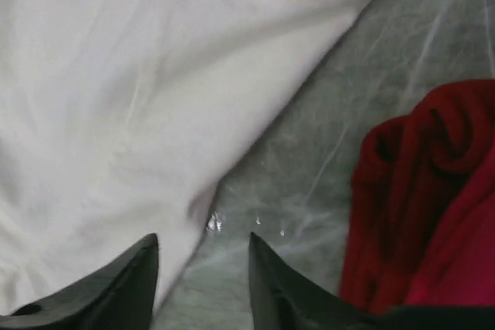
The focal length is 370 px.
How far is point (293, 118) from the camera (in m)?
0.168
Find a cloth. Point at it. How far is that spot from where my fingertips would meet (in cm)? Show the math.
Where the fingertips would meet: pixel (202, 242), depth ≈ 14.9 cm
Cloth: pixel (419, 158), depth ≈ 13.5 cm
Forward = object depth − fingertip depth = 13.5 − 14.9 = -1.4 cm
Right of the fingertips ≈ 8.0 cm
Down from the fingertips ≈ -3.2 cm
Straight-line distance = √(forward² + right² + down²) = √((-1.4)² + 8.0² + (-3.2)²) = 8.7 cm
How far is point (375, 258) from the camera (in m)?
0.162
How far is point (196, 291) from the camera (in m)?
0.212
